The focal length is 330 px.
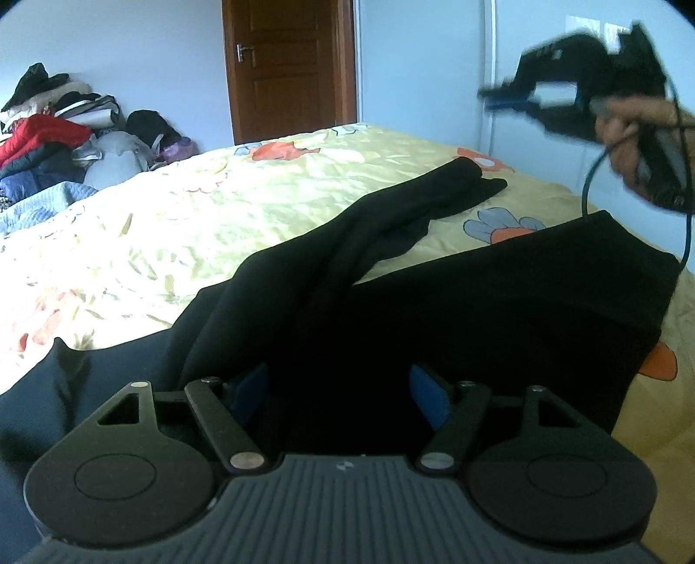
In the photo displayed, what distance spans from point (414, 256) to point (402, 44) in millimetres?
1076

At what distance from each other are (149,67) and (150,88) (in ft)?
0.504

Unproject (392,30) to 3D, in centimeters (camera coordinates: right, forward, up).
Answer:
(17.5, 88.7, 95.6)

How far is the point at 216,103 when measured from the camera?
73.70 inches

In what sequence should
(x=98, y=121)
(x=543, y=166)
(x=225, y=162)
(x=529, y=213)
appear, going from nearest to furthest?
1. (x=529, y=213)
2. (x=225, y=162)
3. (x=543, y=166)
4. (x=98, y=121)

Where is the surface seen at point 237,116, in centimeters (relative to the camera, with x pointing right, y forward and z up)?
(-76.5, 197.3, 124.8)

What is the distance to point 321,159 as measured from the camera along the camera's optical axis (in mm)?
433

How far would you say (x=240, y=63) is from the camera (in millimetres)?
1748

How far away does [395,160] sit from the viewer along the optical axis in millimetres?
422

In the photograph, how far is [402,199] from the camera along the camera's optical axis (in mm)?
270

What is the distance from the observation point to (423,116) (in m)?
0.958

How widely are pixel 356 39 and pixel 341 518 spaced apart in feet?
5.034

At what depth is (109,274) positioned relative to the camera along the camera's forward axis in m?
0.245

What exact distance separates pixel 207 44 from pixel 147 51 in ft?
1.403

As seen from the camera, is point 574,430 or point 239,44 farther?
point 239,44

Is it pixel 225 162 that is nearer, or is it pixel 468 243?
pixel 468 243

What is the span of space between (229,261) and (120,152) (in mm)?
1761

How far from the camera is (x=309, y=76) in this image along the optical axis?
6.680 ft

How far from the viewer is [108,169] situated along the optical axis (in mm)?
1292

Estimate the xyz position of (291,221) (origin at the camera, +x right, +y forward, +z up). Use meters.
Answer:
(-0.051, 0.297, 0.066)

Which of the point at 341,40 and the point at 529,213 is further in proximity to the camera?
the point at 341,40

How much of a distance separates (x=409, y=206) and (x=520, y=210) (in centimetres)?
14.0

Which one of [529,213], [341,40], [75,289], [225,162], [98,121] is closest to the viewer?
[75,289]
